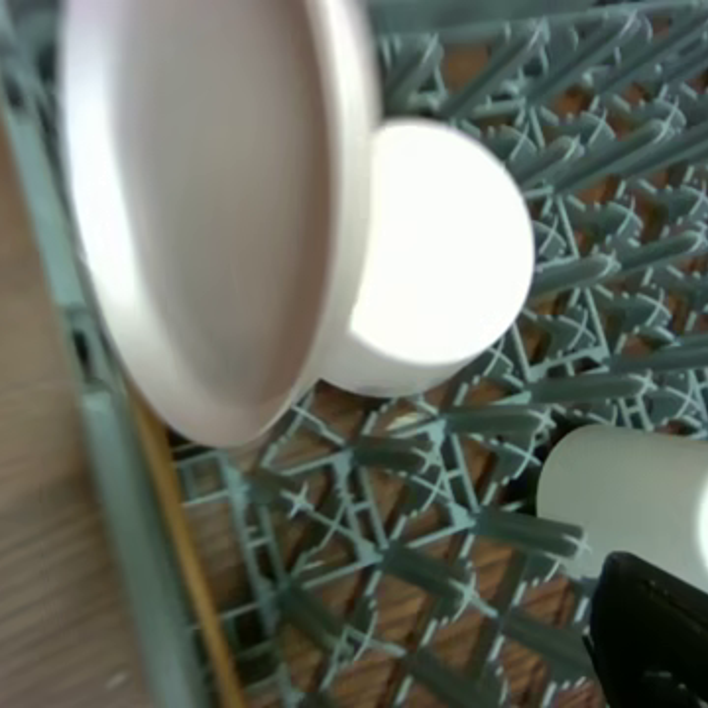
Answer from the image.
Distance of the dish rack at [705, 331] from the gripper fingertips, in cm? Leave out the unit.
36.9

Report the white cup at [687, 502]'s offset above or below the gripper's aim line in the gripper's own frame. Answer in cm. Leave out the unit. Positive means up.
-8.2

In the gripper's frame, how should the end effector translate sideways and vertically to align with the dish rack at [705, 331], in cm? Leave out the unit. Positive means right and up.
[+24.2, -7.1]

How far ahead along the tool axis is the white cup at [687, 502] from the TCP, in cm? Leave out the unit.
12.6

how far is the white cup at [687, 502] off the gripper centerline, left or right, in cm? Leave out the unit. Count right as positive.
+15.3

